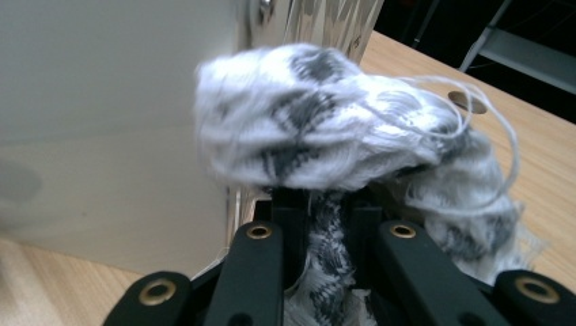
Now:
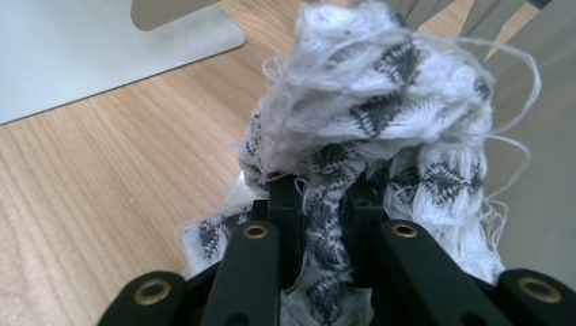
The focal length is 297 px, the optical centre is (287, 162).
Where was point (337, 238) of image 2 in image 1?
moved
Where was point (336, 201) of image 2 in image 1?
moved
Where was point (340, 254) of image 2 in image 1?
moved
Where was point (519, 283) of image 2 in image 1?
on the gripper
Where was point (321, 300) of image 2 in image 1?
moved
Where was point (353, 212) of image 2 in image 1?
on the gripper
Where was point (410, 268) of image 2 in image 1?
on the gripper
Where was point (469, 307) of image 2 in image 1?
on the gripper
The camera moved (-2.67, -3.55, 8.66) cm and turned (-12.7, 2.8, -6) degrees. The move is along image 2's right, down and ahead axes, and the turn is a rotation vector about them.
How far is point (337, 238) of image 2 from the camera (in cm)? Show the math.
Same point in image 1: it moved, so can't triangulate
Estimated depth: about 8.0 cm
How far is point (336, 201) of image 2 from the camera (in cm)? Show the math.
Same point in image 1: it moved, so can't triangulate
Estimated depth: about 8.3 cm
